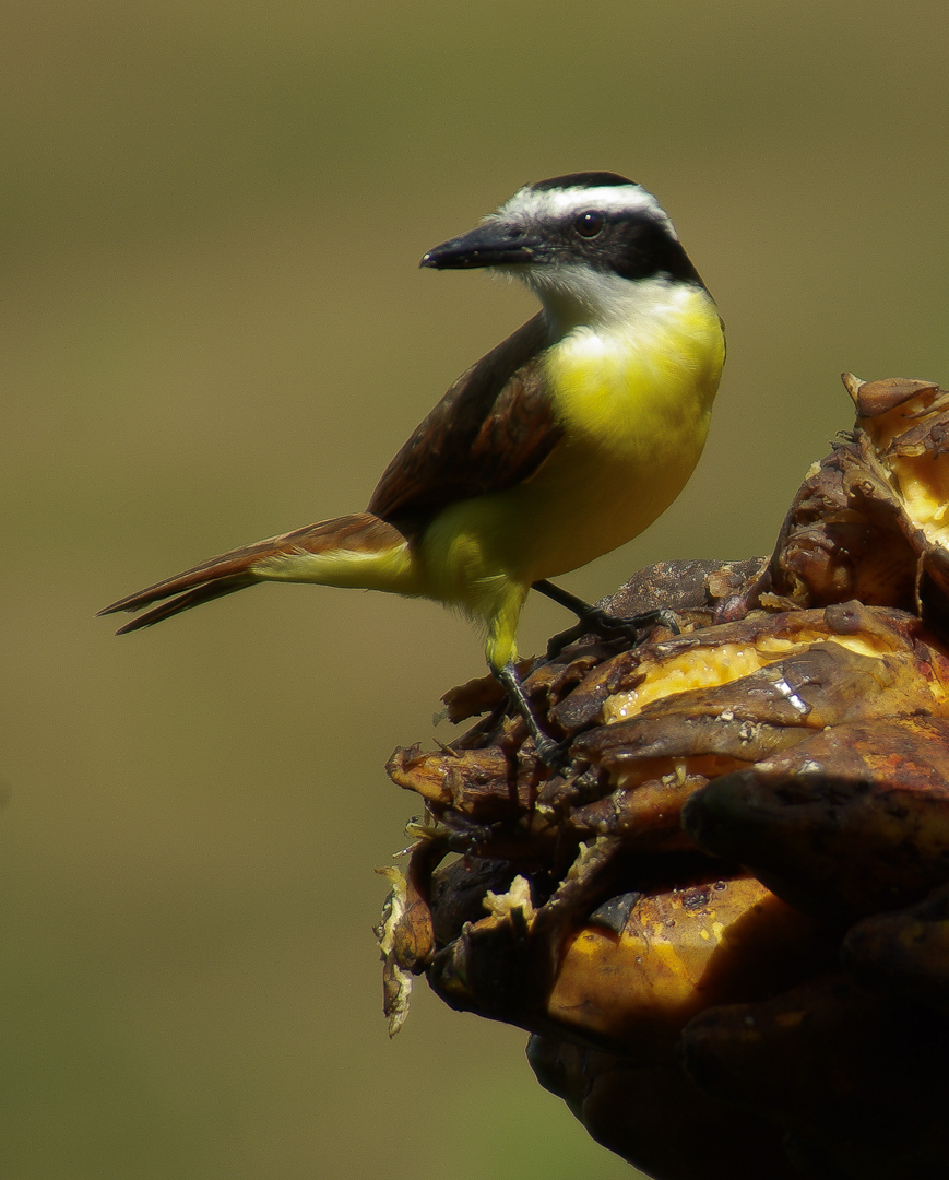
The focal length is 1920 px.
| the bird seen at (524, 427) distance from lens | 441 millimetres |
| the surface at (593, 189) depth (from camera) | 454 millimetres |
| the surface at (796, 1006) depth value | 279 millimetres |
| the surface at (541, 221) distance from viewpoint | 456 millimetres |
